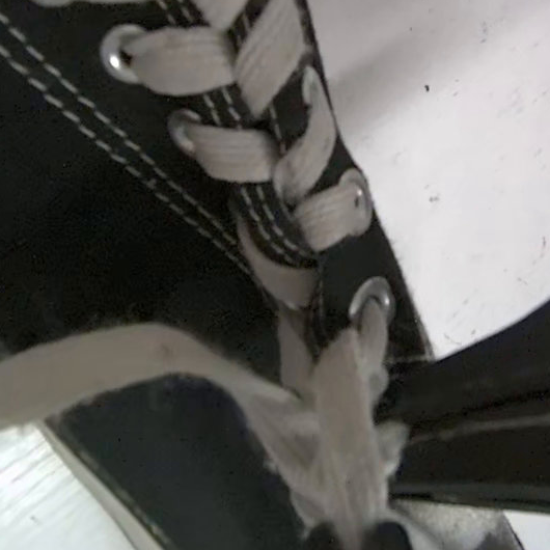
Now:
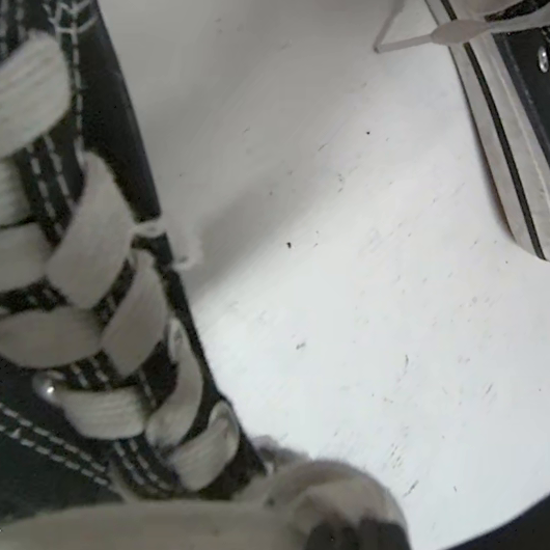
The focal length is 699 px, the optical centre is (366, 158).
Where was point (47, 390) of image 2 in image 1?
[180, 134]
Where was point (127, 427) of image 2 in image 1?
[255, 170]
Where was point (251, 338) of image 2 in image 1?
[384, 179]
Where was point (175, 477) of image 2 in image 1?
[300, 235]
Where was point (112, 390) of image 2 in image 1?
[243, 129]
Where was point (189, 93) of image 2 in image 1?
out of view
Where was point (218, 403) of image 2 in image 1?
[349, 168]
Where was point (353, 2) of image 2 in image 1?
out of view
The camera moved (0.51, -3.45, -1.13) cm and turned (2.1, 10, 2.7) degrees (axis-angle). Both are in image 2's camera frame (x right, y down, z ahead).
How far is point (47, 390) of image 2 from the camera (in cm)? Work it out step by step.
In image 1: (180, 134)
Lens distortion: small, but non-square pixels can throw off triangulation
Depth by eye ≈ 11.8 cm
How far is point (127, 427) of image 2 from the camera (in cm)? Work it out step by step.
In image 1: (255, 170)
Lens distortion: small, but non-square pixels can throw off triangulation
Depth by eye ≈ 11.4 cm
